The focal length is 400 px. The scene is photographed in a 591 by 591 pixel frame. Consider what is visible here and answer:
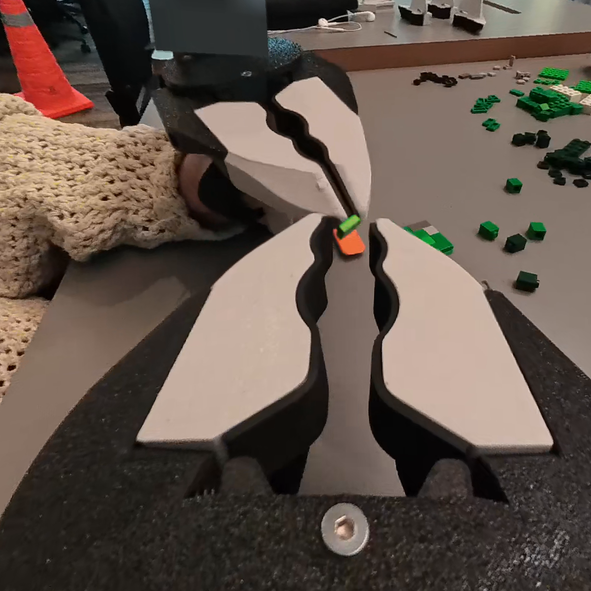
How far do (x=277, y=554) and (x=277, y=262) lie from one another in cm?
6.6

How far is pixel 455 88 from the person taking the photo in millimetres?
447

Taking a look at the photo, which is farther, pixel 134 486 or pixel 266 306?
pixel 266 306

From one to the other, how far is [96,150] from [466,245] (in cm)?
24.8

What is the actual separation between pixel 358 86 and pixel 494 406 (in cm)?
49.8

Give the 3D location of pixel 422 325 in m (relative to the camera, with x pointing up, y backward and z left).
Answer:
(-0.006, -0.083, -0.027)

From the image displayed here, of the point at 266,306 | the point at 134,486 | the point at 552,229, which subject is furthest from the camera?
the point at 552,229

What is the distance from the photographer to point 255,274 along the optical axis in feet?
0.331

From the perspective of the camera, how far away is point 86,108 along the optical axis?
2.340m

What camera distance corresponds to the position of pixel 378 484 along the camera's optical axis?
0.163 metres

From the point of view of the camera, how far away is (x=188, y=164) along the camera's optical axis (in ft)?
0.782

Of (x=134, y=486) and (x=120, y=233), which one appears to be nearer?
(x=134, y=486)

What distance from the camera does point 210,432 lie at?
0.069 m

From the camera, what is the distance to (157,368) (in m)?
0.081

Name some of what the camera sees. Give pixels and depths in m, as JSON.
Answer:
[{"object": "small bright green brick", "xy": [348, 223], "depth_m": 0.139}]

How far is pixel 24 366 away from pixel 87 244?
0.245ft

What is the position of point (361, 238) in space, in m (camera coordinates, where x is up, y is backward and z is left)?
(0.040, -0.260, -0.045)

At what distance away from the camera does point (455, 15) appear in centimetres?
54.3
